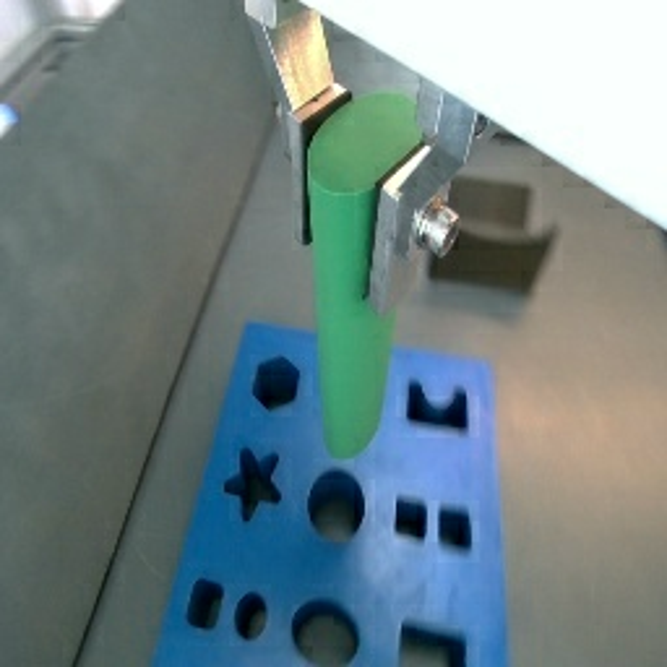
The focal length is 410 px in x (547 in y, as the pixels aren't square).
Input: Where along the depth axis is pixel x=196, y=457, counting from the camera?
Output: 38 cm.
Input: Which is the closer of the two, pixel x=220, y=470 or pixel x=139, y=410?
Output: Pixel x=220, y=470.
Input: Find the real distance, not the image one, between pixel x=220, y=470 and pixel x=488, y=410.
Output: 22 cm.
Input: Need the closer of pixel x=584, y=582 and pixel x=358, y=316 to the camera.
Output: Pixel x=358, y=316.
